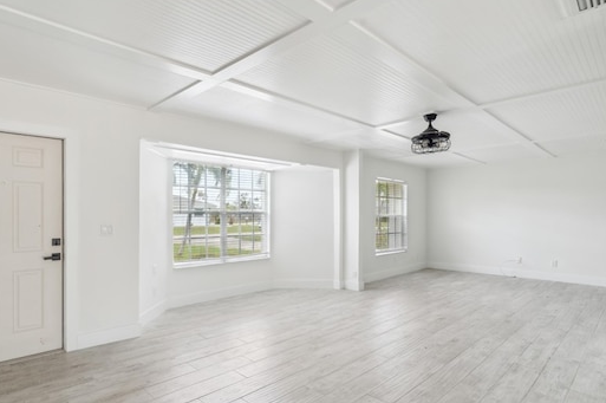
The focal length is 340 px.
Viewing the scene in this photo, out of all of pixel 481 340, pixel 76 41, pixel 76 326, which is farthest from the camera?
pixel 481 340

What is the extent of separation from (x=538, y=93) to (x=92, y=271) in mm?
4858

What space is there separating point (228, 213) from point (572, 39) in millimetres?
4685

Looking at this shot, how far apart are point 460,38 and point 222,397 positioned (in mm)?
3094

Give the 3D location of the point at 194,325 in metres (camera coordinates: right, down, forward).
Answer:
(-1.37, 1.55, 4.12)

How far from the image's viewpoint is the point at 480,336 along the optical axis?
13.2 ft

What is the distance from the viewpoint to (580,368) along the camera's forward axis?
3.25 meters

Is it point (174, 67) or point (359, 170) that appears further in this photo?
point (359, 170)

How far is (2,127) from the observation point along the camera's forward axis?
2.96 metres

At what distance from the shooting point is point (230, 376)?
2.83 metres

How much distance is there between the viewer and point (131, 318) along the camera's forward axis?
12.1 ft

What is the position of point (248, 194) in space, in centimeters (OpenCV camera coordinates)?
(-100, -12, 615)

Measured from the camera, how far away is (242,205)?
19.9 feet

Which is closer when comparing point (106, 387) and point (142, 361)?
point (106, 387)

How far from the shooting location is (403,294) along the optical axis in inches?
239

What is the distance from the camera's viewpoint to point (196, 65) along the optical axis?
9.15 feet

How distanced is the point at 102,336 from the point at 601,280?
869 cm

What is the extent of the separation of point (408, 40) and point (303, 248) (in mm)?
4468

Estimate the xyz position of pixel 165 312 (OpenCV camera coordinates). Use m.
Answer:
(-1.96, 1.58, 4.67)

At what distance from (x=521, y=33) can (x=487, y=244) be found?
6878 mm

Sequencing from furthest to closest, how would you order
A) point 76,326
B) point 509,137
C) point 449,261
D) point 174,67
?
point 449,261 > point 509,137 > point 76,326 > point 174,67

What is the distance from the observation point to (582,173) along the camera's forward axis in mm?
7368

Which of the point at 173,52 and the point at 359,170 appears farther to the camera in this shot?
the point at 359,170
